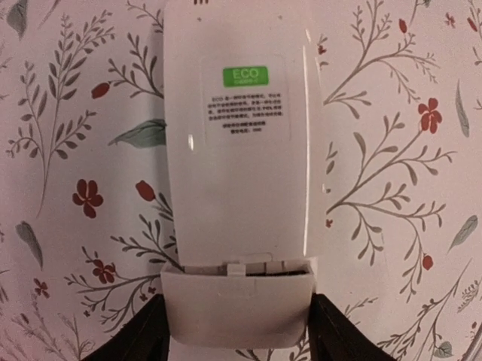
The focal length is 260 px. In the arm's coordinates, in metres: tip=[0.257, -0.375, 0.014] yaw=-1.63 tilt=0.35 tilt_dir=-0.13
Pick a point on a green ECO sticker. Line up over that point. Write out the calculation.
Green ECO sticker: pixel (245, 75)
Spot straight below the gripper: (239, 309)
Error right in the image ≈ 0.001 m
Error up in the image ≈ 0.087 m
Image right, in the arm's axes = (cos(yaw), sin(yaw)) = (cos(-1.63), sin(-1.63)) = (-0.059, -0.998)
Image up, in the arm's axes = (-sin(yaw), cos(yaw)) = (0.998, -0.059)
Move = error right * image right + error up * image up = 0.001 * (-0.059, -0.998) + 0.087 * (0.998, -0.059) = (0.087, -0.006) m
New position = tip + move = (0.257, -0.375) + (0.087, -0.006) = (0.344, -0.381) m
Distance to move = sqrt(0.087^2 + (-0.006)^2) = 0.087 m
Lined up to begin with (within 0.02 m)? 0.087 >= 0.02, so no
